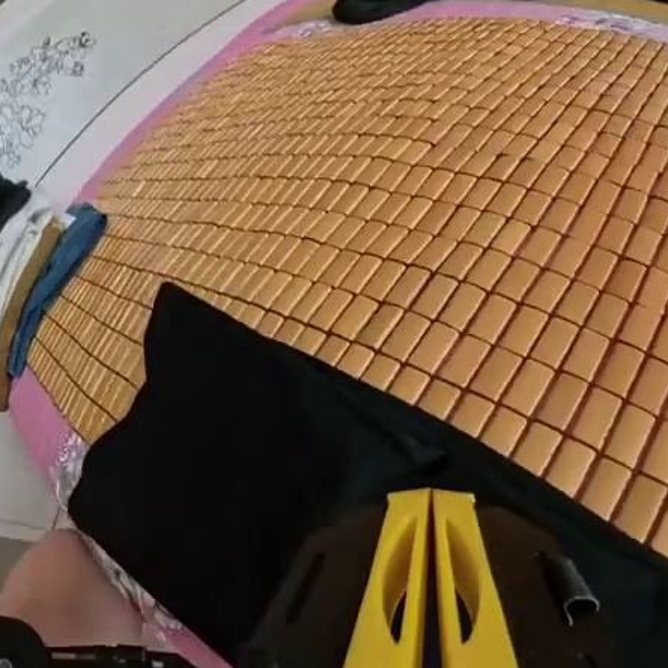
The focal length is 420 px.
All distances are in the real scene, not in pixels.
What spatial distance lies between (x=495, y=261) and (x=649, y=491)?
0.215 meters

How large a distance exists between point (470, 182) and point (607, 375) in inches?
9.44

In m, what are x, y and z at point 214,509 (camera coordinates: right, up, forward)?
(-0.105, -0.137, 0.331)

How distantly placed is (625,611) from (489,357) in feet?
0.636

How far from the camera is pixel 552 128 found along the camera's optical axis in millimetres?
416

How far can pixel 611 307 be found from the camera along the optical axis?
0.903 feet

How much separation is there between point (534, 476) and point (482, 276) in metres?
0.170

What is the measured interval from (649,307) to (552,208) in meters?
0.130

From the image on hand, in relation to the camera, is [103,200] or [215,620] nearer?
[215,620]

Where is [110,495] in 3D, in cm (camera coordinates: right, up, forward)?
(-24.4, -14.8, 40.5)

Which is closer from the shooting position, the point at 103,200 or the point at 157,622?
the point at 157,622

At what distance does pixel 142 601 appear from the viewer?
0.334m

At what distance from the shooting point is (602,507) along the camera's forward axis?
7.96 inches

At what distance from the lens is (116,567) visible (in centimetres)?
36.9

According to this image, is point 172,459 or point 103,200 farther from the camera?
point 103,200

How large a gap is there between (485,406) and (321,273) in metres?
0.210

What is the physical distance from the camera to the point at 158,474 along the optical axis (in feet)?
1.254

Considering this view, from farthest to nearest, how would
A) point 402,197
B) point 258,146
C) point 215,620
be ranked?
point 258,146, point 402,197, point 215,620

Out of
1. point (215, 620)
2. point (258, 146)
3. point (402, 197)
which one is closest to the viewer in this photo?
point (215, 620)

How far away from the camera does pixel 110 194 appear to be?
861 mm

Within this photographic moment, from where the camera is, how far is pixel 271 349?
384 mm

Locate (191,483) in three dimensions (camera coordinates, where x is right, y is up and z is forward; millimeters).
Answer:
(-130, -122, 356)

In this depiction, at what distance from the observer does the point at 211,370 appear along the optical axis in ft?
1.351
